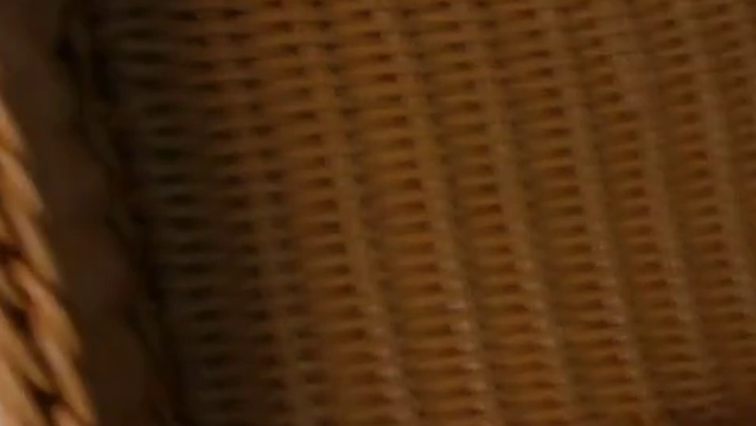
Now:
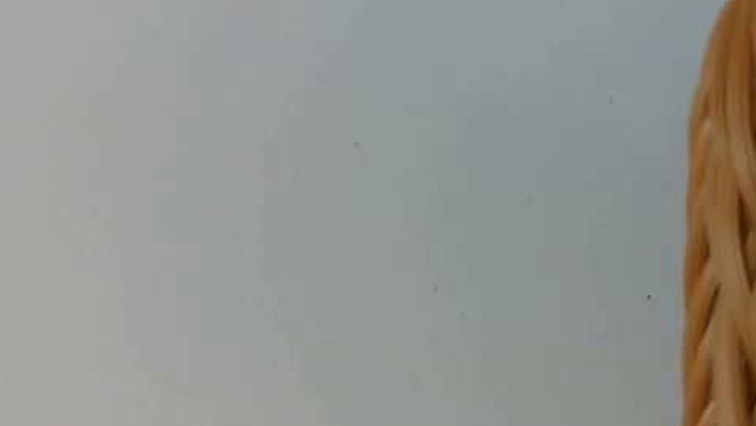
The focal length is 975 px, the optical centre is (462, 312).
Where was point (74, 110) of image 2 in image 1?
out of view
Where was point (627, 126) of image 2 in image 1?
out of view
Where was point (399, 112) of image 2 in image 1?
out of view
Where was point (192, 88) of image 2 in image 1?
out of view
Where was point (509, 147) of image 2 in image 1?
out of view
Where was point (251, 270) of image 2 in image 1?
out of view
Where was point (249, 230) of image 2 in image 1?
out of view
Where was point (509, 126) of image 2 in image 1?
out of view
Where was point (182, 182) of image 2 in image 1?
out of view
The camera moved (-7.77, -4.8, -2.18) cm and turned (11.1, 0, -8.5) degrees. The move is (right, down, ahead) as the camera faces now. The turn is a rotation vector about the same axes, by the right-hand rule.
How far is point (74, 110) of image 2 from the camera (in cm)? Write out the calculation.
Match in image 1: out of view, so can't triangulate
Depth ≈ 25.1 cm
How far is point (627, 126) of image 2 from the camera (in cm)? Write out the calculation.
Match in image 1: out of view, so can't triangulate
Depth ≈ 31.8 cm
